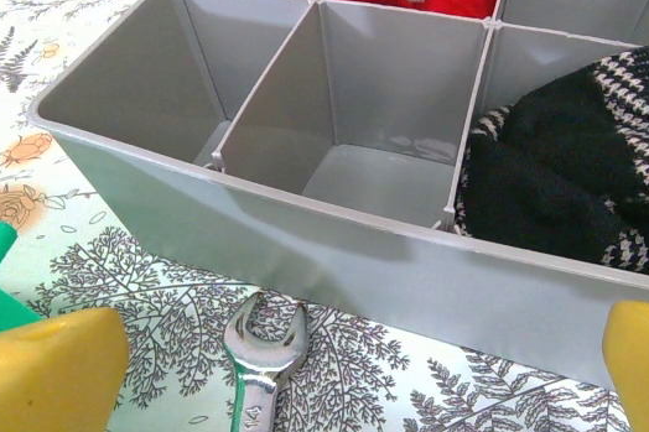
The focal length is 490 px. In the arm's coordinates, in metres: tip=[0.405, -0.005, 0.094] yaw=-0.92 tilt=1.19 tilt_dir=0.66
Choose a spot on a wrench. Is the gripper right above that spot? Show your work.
Wrench: pixel (255, 368)
Going straight down, the gripper lands at: (377, 429)
Offset right in the picture ≈ -0.040 m
Offset up in the picture ≈ 0.018 m
Picture right, in the arm's axes = (cos(yaw), sin(yaw)) = (cos(-0.92), sin(-0.92)) = (0.606, -0.796)
Picture up, in the arm's axes = (-sin(yaw), cos(yaw)) = (0.796, 0.606)
Move = offset right × picture right + offset up × picture up = -0.040 × (0.606, -0.796) + 0.018 × (0.796, 0.606) = (-0.010, 0.043) m
Goal = tip + move = (0.405, -0.005) + (-0.010, 0.043) = (0.395, 0.038) m
Distance to move = √((-0.010)² + 0.043²) = 0.044 m
Lined up (within 0.02 m)? 0.044 ≥ 0.02, so no
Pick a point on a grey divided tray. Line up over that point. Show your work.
Grey divided tray: pixel (331, 238)
Going straight down, the gripper lands at: (377, 429)
Offset right in the picture ≈ -0.009 m
Offset up in the picture ≈ 0.028 m
Picture right, in the arm's axes = (cos(yaw), sin(yaw)) = (cos(-0.92), sin(-0.92)) = (0.606, -0.796)
Picture up, in the arm's axes = (-sin(yaw), cos(yaw)) = (0.796, 0.606)
Move = offset right × picture right + offset up × picture up = -0.009 × (0.606, -0.796) + 0.028 × (0.796, 0.606) = (0.017, 0.024) m
Goal = tip + move = (0.405, -0.005) + (0.017, 0.024) = (0.422, 0.019) m
Distance to move = √(0.017² + 0.024²) = 0.029 m
Lined up already (within 0.02 m)? 0.029 ≥ 0.02, so no
